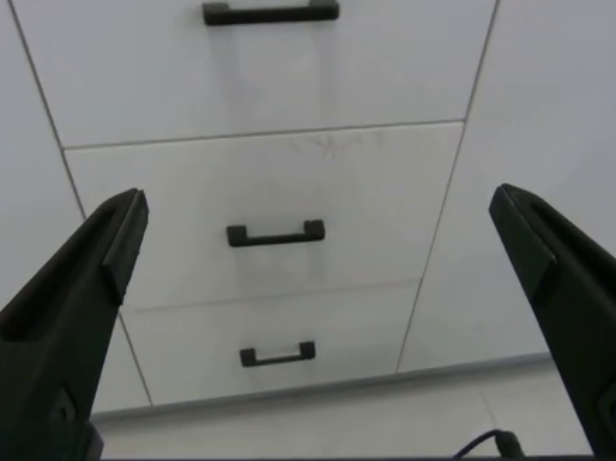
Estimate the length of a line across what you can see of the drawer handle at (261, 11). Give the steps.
True size ≈ 10.0 cm
Edge pixels: (203, 14), (339, 8)
Size in the image = √((339 − 203)² + (14 − 8)²) = 136 px
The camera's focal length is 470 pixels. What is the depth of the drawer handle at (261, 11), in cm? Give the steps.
Distance = focal length × true size / size in the image = 470 × 10.0 / 136 = 34.6 cm
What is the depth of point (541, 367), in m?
0.802
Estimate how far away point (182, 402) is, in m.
0.722
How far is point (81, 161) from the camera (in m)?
0.412
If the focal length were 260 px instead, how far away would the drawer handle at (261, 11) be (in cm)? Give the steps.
Distance = focal length × true size / size in the image = 260 × 10.0 / 136 = 19.1 cm
